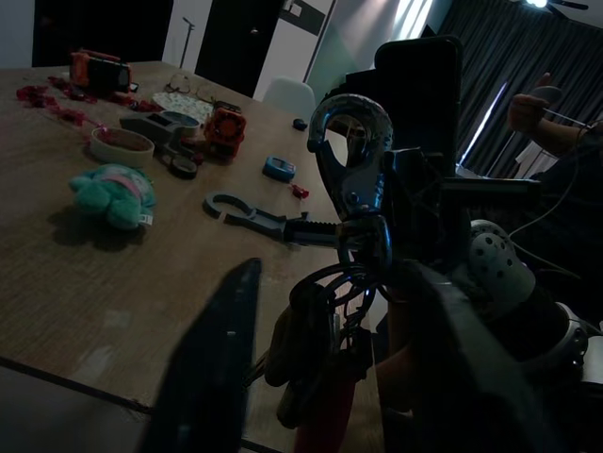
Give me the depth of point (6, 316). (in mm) Close to 249 mm.
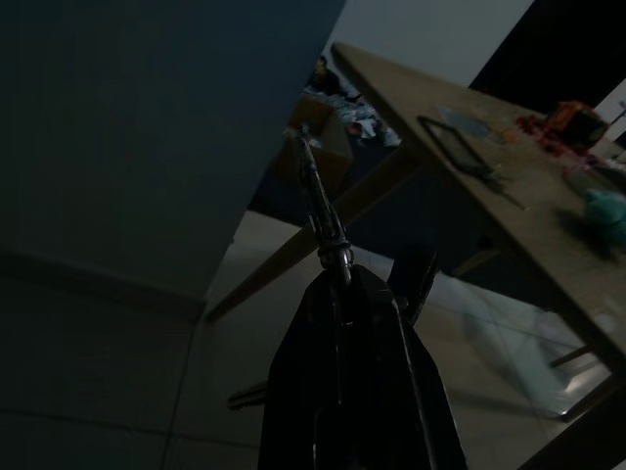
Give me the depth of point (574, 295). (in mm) Close to 335 mm.
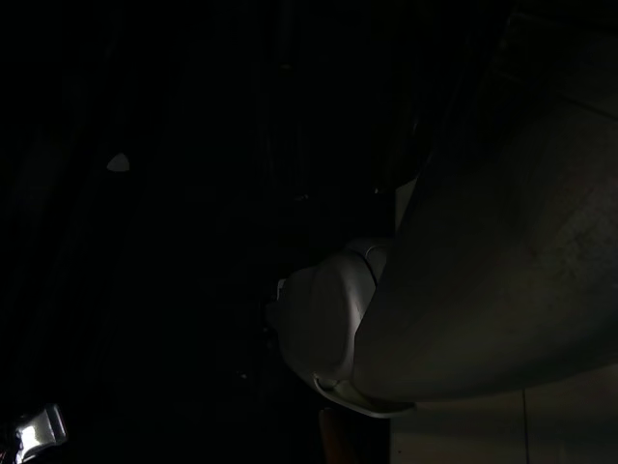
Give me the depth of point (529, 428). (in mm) Close to 586 mm.
